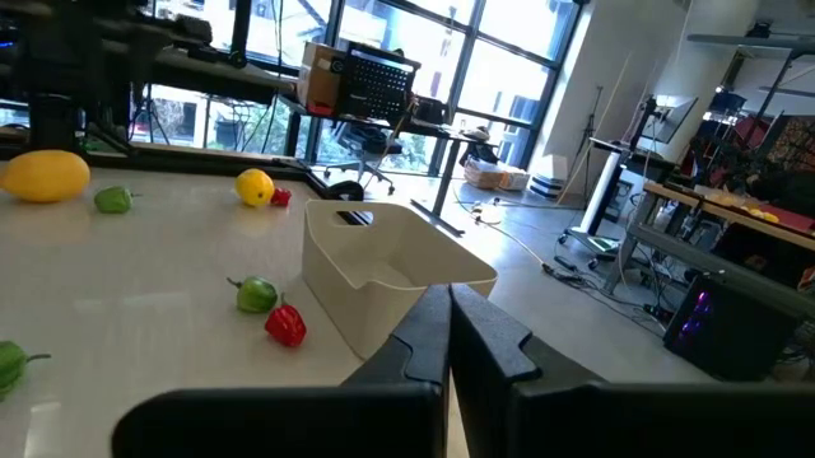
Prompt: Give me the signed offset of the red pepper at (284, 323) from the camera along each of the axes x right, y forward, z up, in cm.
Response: (-10.9, 34.4, -7.9)

